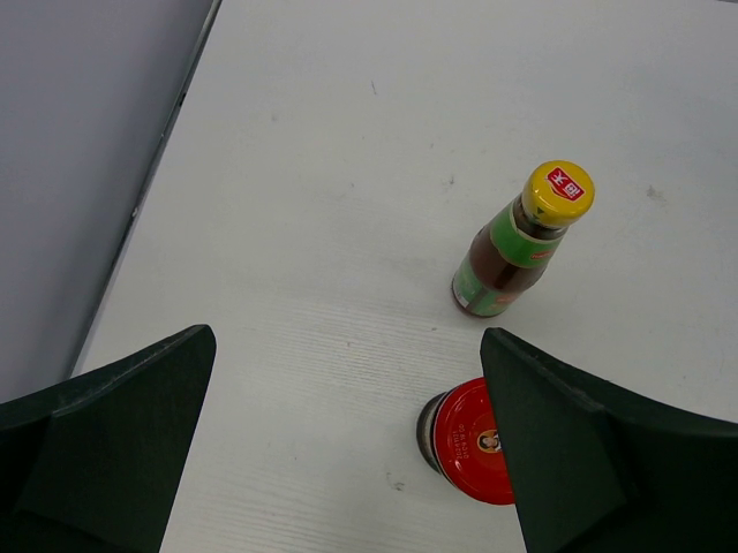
check: width of the yellow cap < 70 mm?
yep
Not the pixel distance, the real one: how far is the yellow cap seen at (559, 189) from the red-lidded jar seen at (459, 444) in millimetres? Roughly is fine. Just the number.
137
